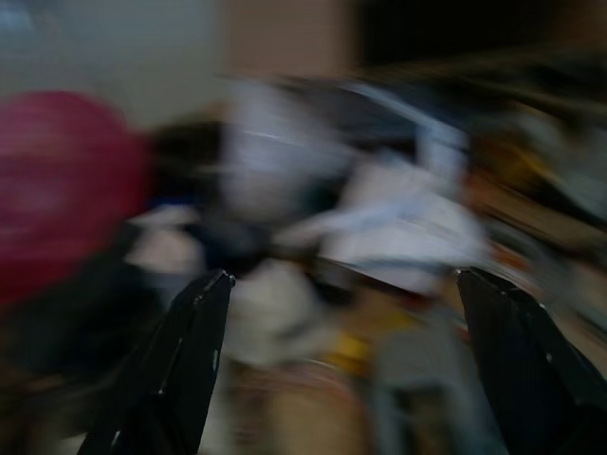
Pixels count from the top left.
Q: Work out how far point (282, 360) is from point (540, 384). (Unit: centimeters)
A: 13
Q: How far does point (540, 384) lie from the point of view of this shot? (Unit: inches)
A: 3
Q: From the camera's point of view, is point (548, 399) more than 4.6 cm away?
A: Yes
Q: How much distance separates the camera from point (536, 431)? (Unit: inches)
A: 3
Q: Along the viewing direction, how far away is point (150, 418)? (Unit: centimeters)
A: 6
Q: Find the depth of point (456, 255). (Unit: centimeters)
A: 21
